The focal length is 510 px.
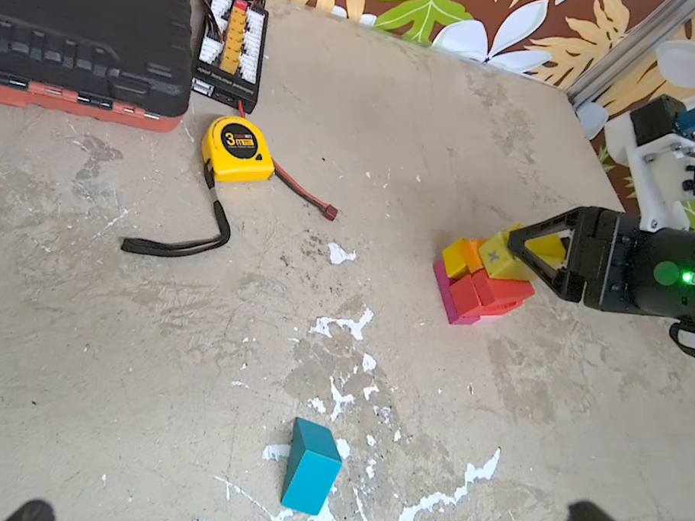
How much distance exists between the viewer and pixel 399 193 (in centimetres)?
56.5

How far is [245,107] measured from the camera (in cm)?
49.1

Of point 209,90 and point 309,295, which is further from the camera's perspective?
point 209,90

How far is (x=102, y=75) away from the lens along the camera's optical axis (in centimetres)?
36.5

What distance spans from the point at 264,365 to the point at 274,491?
84mm

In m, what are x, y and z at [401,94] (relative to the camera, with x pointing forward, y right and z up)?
(0.654, 0.065, 0.198)

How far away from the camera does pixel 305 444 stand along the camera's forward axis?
1.159 feet

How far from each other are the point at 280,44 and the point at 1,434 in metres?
0.449

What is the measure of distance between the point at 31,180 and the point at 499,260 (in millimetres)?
385

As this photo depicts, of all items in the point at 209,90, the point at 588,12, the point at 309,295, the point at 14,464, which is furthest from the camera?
the point at 588,12

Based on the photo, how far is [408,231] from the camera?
0.544 meters

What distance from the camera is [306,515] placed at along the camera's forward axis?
1.184 feet

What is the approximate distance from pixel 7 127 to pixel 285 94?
0.880 ft

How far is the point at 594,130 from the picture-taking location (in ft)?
3.135

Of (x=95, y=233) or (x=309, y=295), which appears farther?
(x=309, y=295)

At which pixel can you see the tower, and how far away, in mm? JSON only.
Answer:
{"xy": [478, 286], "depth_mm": 487}

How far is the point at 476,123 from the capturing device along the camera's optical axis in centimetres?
71.4

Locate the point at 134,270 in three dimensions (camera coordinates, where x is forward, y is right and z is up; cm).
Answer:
(37.0, -15.9, -0.6)
